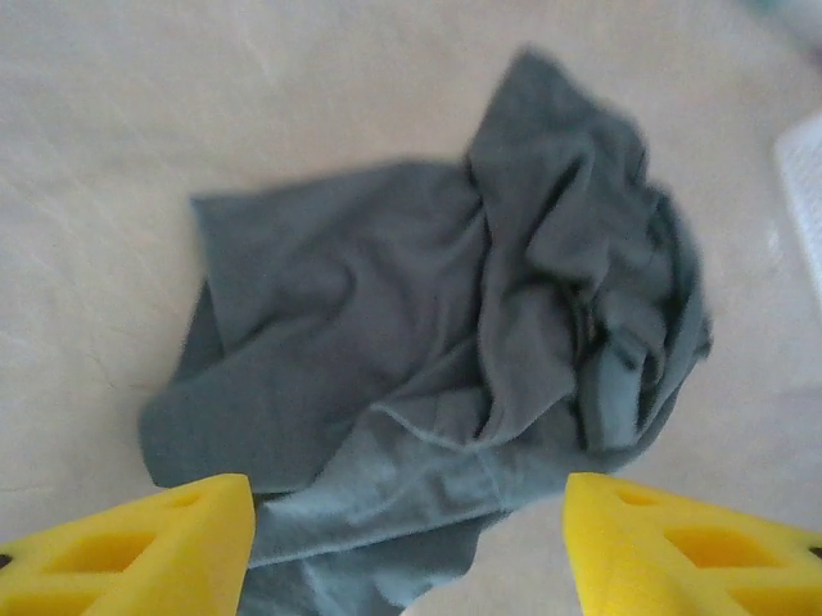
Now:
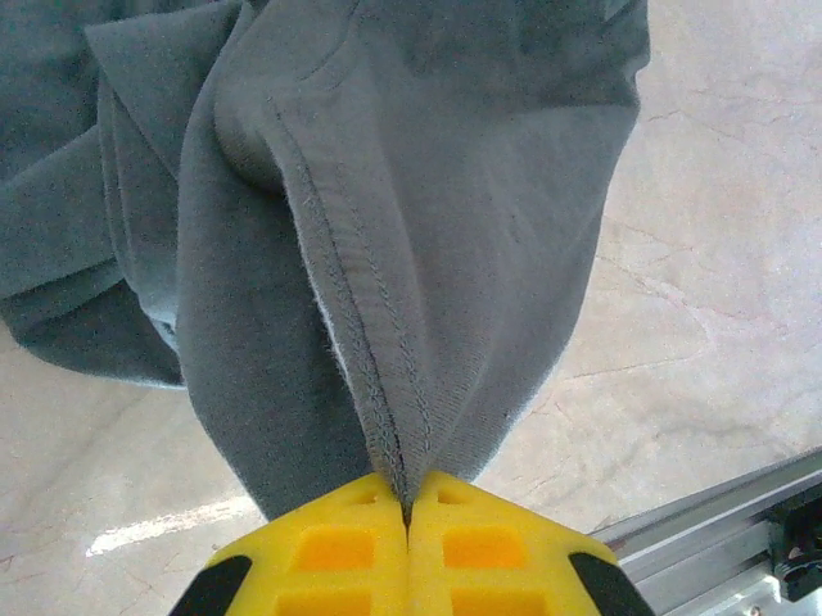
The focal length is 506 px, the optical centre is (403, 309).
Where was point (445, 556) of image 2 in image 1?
on the gripper
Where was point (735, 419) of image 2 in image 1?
out of view
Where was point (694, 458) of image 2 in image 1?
out of view
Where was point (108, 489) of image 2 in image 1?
out of view
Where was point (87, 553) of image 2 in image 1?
out of view
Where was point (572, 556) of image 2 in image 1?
on the gripper
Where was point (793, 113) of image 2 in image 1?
[725, 472]
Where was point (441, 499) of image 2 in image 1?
on the gripper
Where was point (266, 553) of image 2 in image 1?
on the gripper
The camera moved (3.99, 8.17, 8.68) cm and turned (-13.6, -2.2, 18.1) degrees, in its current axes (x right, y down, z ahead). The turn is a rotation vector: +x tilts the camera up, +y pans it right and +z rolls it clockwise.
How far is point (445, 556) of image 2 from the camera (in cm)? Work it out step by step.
In image 1: it moves with the camera, so can't triangulate
Depth by eye: about 6.4 cm
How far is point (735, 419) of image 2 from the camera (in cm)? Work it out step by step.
In image 1: out of view, so can't triangulate
Depth by eye: about 34.3 cm
